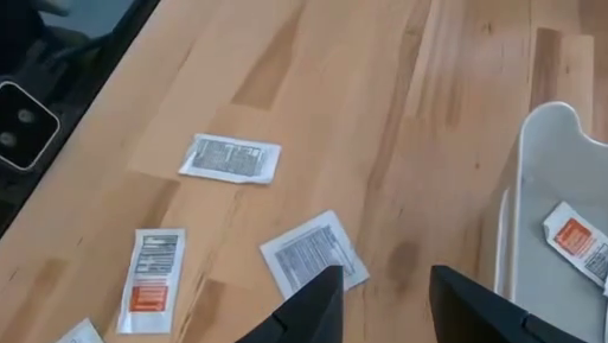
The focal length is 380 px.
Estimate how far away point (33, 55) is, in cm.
25.7
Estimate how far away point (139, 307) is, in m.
0.221
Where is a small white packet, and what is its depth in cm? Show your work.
Pixel: (152, 283)
Endpoints: (143, 333), (161, 229)
Size in pixels = sqrt((161 - 143)**2 + (333 - 229)**2) = 106 px
Physical size ~ 6.3 cm
Depth = focal length * physical size / size in pixels = 380 * 6.3 / 106 = 22.6 cm
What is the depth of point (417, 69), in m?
0.293
